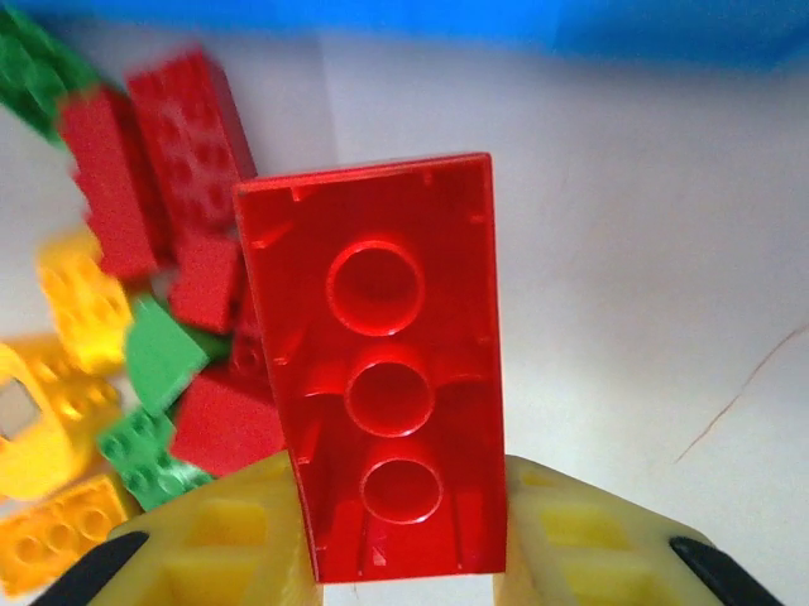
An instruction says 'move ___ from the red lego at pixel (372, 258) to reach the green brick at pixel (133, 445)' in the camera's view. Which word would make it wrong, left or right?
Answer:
right
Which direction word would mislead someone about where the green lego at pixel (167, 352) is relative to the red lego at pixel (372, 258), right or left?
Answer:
right
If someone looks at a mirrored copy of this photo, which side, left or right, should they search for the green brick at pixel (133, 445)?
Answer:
right
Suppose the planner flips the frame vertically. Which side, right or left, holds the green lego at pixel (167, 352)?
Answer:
left
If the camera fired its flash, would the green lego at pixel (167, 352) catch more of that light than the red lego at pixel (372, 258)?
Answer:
no
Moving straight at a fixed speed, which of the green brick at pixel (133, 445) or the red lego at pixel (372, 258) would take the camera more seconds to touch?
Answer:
the green brick
